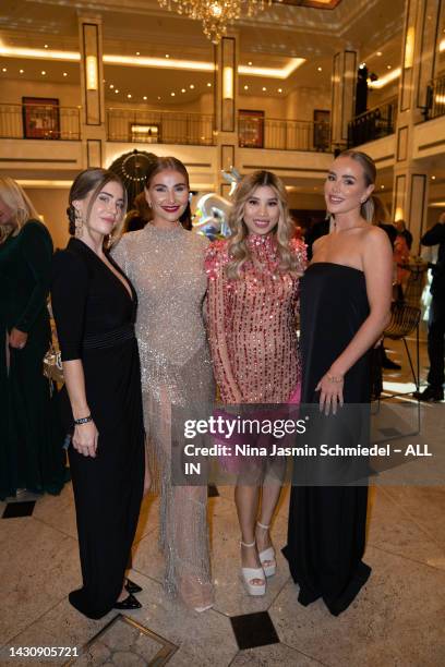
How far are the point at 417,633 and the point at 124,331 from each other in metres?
1.51

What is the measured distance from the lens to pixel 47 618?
179 centimetres

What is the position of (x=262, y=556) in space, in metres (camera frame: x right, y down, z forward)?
(0.17, 0.96, 2.09)

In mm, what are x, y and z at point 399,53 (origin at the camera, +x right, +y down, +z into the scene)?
(4878, -7700, 13312)

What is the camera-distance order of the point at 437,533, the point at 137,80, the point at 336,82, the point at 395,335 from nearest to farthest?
the point at 437,533 < the point at 395,335 < the point at 336,82 < the point at 137,80

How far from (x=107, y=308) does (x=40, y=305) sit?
3.80 ft

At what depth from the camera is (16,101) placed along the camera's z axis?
1623 centimetres

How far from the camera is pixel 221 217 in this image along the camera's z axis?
16.6 feet

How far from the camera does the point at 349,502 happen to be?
1.85 meters

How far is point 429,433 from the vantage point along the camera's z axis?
3666mm

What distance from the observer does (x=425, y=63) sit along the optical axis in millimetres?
9461

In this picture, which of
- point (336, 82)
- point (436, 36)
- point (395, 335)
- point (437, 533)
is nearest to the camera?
point (437, 533)

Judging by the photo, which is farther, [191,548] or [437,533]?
[437,533]

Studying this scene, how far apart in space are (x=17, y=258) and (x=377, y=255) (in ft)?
5.82

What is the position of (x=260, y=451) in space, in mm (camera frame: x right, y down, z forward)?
(147, 463, 1894)

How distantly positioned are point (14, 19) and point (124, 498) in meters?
13.3

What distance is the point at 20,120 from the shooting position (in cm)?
1641

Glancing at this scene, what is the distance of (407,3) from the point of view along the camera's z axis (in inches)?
376

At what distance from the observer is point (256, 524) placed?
84.1 inches

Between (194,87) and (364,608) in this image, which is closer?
(364,608)

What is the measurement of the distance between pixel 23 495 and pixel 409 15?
11.0 meters

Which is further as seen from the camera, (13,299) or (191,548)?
(13,299)

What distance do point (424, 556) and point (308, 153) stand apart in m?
12.3
